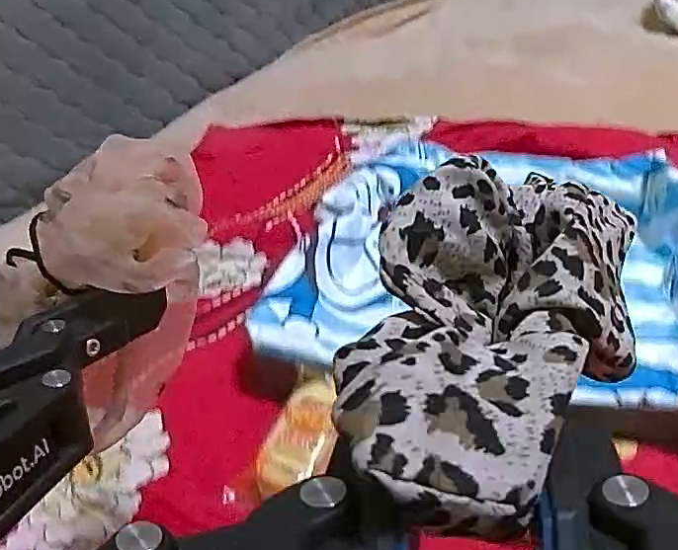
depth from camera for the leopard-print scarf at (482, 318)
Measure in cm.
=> 11.2
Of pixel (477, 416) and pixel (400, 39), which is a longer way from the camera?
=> pixel (400, 39)
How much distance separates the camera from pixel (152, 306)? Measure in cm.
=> 18.1
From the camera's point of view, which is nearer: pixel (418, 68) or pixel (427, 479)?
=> pixel (427, 479)
